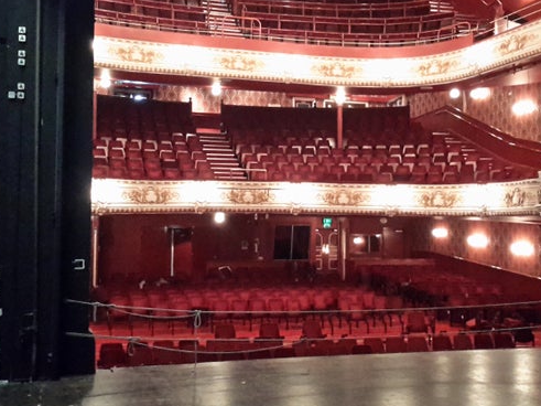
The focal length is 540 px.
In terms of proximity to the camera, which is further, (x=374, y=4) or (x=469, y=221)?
(x=374, y=4)

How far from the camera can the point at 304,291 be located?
10.2 meters

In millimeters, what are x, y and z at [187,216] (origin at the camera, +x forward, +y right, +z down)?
(13230, -1967, 329)

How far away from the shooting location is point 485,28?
40.7 ft

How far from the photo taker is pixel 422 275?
12463 mm

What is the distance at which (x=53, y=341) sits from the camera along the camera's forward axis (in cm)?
441

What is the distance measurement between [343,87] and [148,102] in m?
6.26

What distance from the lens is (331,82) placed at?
12527 millimetres

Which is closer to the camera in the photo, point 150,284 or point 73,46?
point 73,46

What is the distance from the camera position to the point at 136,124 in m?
14.5

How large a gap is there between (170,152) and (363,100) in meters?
8.32

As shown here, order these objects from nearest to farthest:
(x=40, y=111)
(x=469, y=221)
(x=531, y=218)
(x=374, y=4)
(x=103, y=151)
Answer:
1. (x=40, y=111)
2. (x=531, y=218)
3. (x=103, y=151)
4. (x=469, y=221)
5. (x=374, y=4)

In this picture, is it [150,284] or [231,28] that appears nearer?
[150,284]

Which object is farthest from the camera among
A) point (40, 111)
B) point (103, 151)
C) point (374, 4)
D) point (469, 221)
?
point (374, 4)

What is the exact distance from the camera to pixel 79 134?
4.65 metres

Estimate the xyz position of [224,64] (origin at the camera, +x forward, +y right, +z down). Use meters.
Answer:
(12.03, -1.01, -3.04)

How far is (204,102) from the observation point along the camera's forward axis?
56.4 ft

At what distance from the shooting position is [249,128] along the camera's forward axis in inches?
602

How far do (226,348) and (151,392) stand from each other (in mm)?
2823

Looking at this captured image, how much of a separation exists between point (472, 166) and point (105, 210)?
296 inches

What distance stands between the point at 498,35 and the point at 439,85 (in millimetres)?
2040

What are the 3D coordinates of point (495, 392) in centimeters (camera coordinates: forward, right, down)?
(387, 164, 138)

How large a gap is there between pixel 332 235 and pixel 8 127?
36.9 feet
